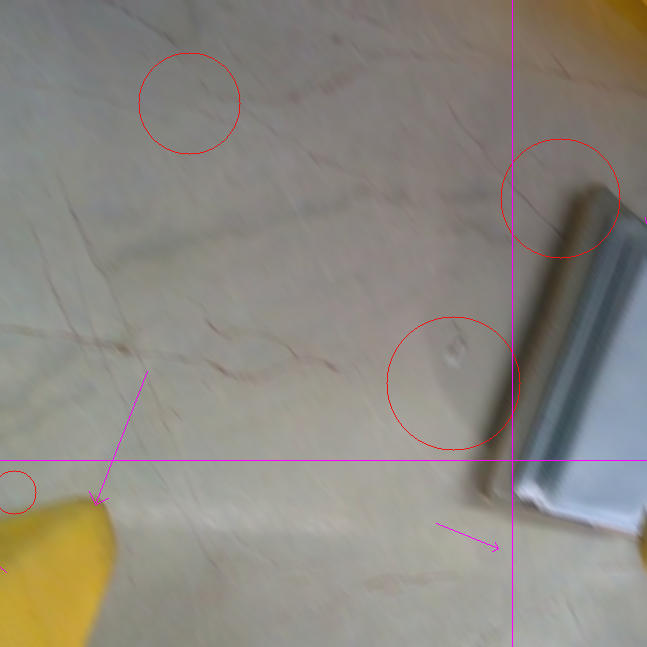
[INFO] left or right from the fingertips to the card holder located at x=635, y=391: right
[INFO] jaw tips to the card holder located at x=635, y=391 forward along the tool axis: 77 mm
